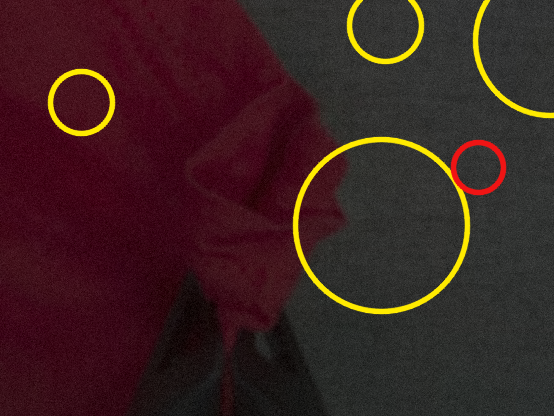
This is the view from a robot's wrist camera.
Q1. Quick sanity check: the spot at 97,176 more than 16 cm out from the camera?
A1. No

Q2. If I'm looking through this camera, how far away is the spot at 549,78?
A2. Depth: 11.9 cm.

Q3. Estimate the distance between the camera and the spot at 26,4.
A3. Looks like 10.0 cm.

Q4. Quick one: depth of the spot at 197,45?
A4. About 10.5 cm from the camera.

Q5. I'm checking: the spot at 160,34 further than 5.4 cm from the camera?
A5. Yes

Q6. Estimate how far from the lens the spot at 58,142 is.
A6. Roughly 10.6 cm.

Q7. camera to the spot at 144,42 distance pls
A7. Maybe 10.4 cm.

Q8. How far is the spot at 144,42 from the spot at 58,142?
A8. I'd say 2.4 cm.

